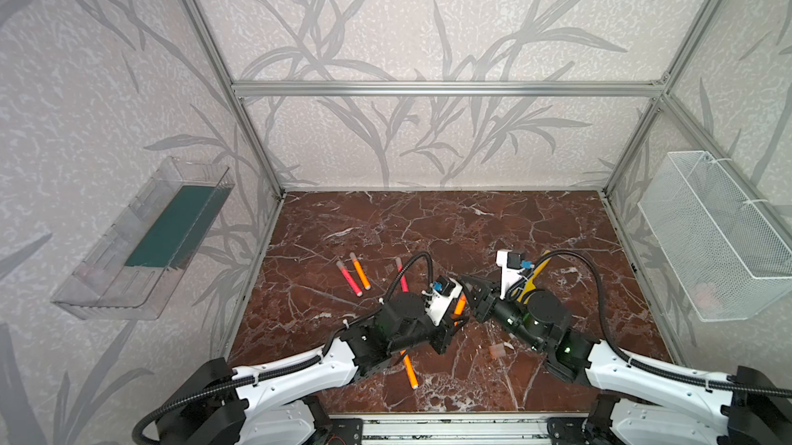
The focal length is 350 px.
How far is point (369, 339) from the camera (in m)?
0.609
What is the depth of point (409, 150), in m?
1.162
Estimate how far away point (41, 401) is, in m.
0.517
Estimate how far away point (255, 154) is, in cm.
110.7
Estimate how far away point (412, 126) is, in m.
1.091
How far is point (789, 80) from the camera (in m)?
0.663
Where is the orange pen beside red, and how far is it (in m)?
(353, 256), 1.051 m
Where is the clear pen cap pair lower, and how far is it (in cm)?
(497, 351), 86.8 cm
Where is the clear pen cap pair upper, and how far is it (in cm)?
(495, 352), 86.9 cm
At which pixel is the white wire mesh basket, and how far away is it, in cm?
(732, 259), 63.4 cm
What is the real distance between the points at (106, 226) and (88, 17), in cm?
35.5
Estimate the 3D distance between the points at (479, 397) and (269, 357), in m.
0.529
